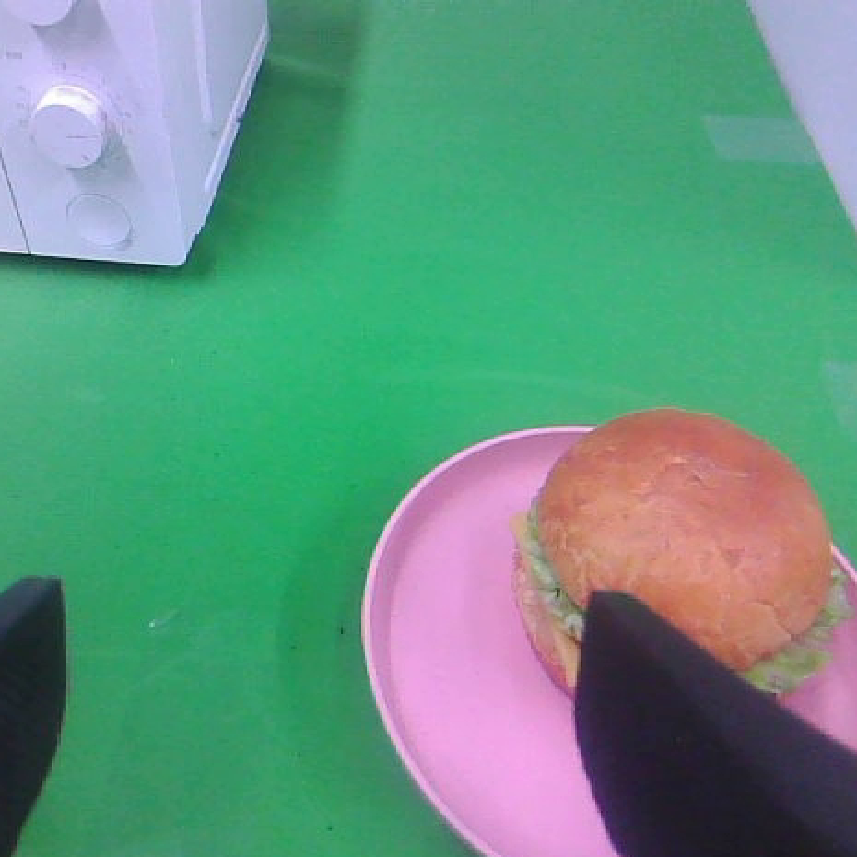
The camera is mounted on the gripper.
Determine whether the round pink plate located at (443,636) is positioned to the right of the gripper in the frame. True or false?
True.
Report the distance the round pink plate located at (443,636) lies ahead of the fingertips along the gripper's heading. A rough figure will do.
Roughly 23 centimetres.
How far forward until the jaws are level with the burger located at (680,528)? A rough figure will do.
Roughly 17 centimetres.
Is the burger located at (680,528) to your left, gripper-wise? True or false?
False.
